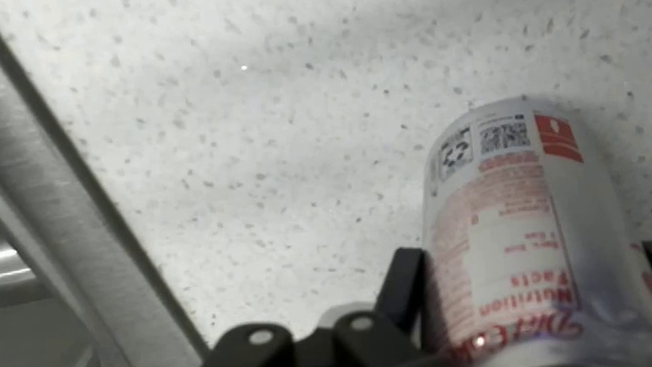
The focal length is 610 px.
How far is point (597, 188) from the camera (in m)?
0.16
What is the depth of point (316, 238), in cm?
22.4
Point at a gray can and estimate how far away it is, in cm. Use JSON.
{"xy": [511, 226], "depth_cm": 14.4}
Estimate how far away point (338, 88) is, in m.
0.19
